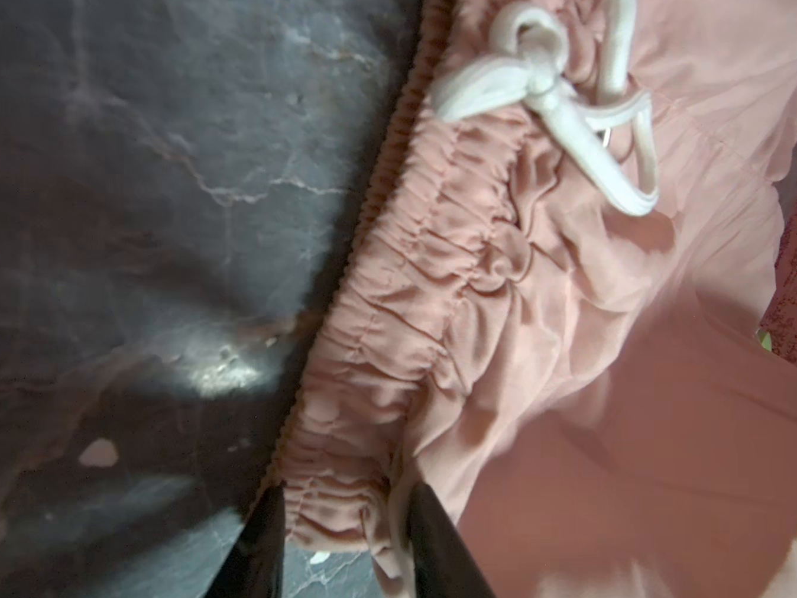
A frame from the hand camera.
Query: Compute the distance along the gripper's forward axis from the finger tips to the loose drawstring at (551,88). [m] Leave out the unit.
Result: 0.035
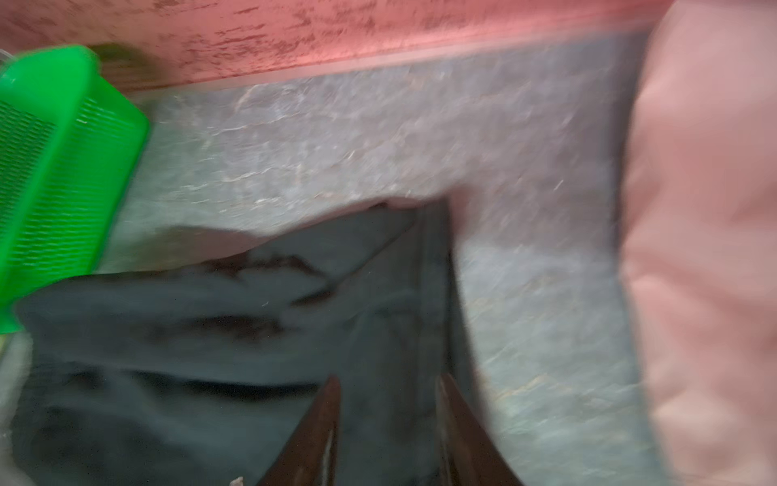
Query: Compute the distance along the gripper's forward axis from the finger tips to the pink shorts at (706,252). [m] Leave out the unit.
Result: 0.089
